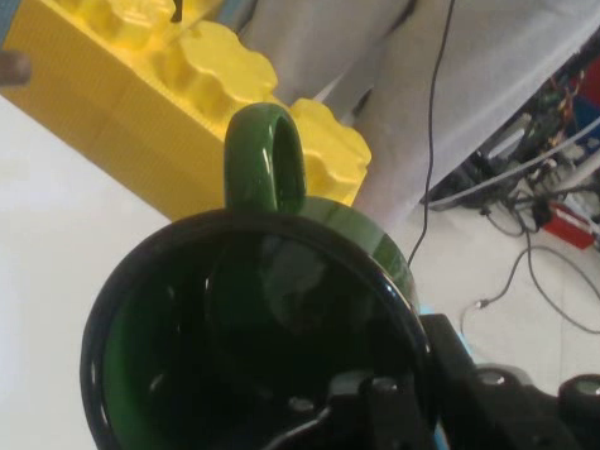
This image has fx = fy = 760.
Q1. Of the surface at (111, 166) and the surface at (111, 412), which lies nearer to the camera?
A1. surface at (111, 412)

Q2. Is the surface at (542, 248) further back in the scene than the surface at (503, 68)?
A2. yes

Q3. So how far away from us is the surface at (102, 338) in this picture, in meters?
A3. 0.18

Q4. How far is the surface at (34, 353) from me, looking through this camera, in meters?
A4. 0.48

